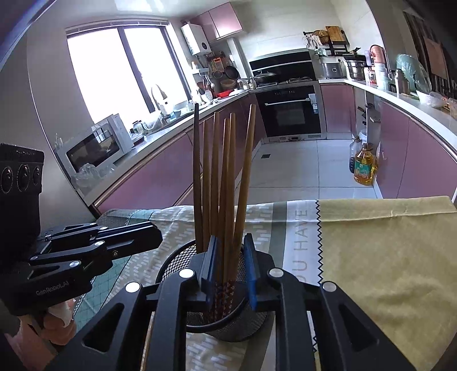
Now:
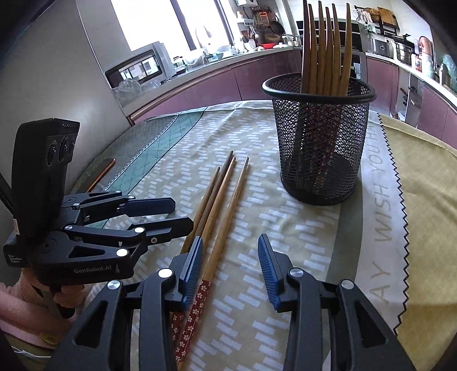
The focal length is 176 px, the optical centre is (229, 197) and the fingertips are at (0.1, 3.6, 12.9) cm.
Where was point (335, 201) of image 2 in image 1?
[244, 338]
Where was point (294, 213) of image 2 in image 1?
[210, 348]
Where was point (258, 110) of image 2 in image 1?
[192, 224]
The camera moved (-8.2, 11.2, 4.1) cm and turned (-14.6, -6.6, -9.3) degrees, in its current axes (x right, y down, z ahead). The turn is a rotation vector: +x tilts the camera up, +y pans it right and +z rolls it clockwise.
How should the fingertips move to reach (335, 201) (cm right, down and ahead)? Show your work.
In image 1: (244, 338)
Lens distortion: too large to triangulate
Depth ≈ 13.6 cm
Right of the camera ≈ 9.4 cm
Down from the camera ≈ 0.4 cm
Offset = (right, down, depth) − fingertips = (9.4, 0.4, 13.6) − (0.1, 3.6, 12.9) = (9.3, -3.2, 0.7) cm
Would closing now pinch that exact spot? no
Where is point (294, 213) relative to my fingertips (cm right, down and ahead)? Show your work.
In image 1: (210, 348)
Lens distortion: too large to triangulate
Depth ≈ 14.4 cm
Right of the camera ≈ 5.5 cm
Down from the camera ≈ 1.4 cm
Offset = (right, down, depth) − fingertips = (5.5, 1.4, 14.4) − (0.1, 3.6, 12.9) = (5.4, -2.2, 1.5) cm
Would closing now pinch that exact spot? no
